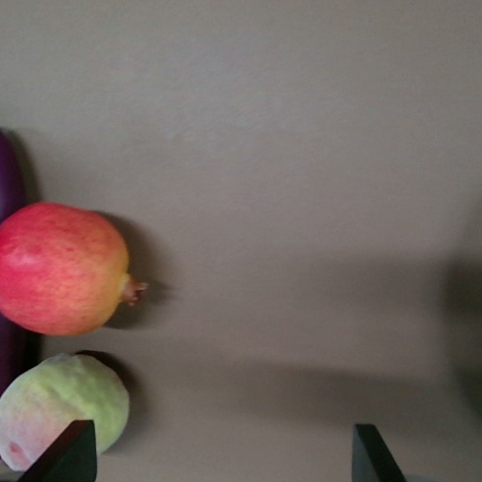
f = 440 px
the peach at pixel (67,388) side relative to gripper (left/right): left
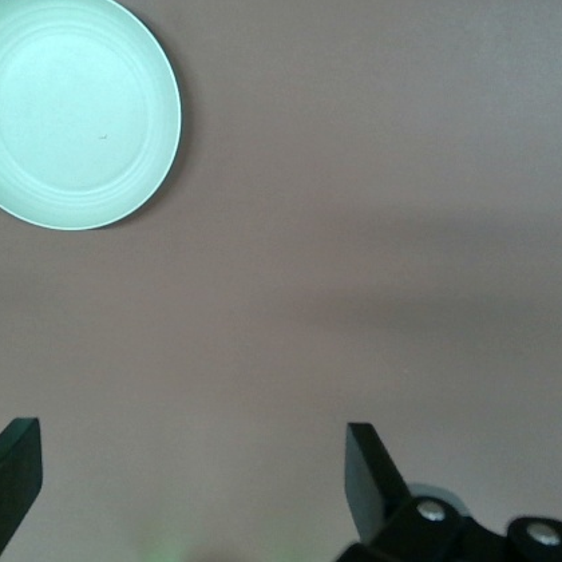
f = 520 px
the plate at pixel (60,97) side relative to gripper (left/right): left
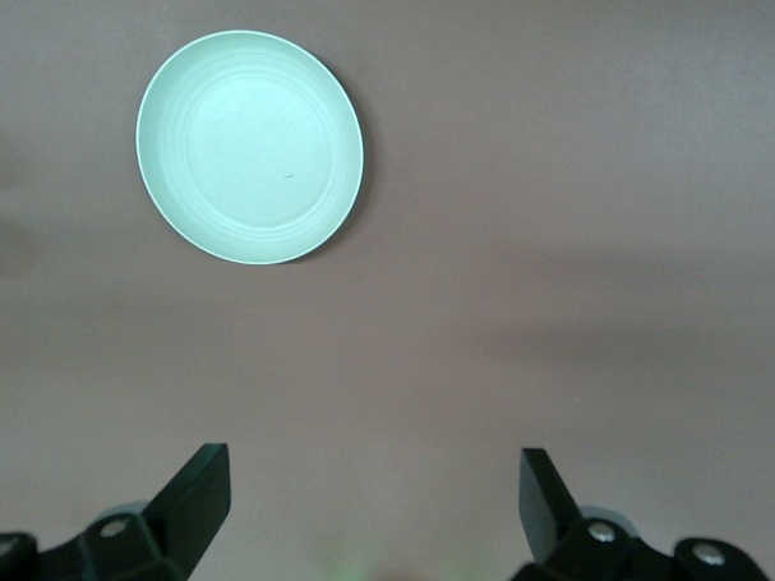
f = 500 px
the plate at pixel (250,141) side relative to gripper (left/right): left
